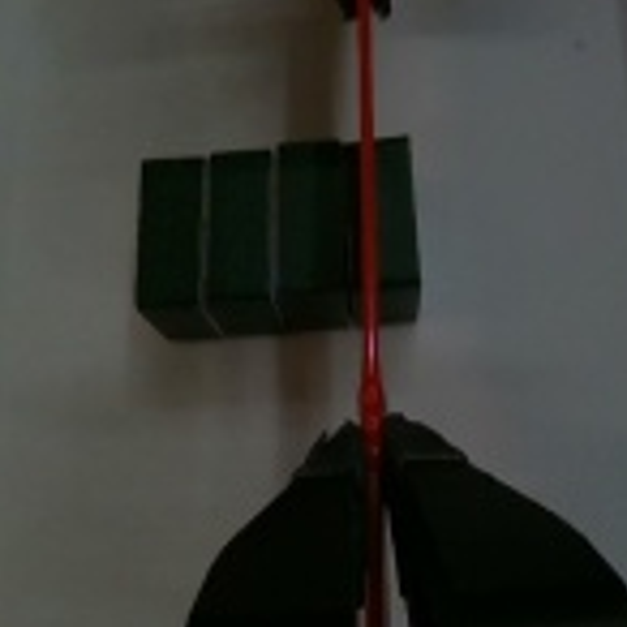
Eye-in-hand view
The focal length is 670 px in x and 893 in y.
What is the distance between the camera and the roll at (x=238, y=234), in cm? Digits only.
21.5
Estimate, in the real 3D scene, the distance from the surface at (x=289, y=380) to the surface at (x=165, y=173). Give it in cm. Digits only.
6.9
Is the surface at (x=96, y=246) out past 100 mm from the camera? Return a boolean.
true
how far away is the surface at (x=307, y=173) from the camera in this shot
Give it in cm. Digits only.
21.7
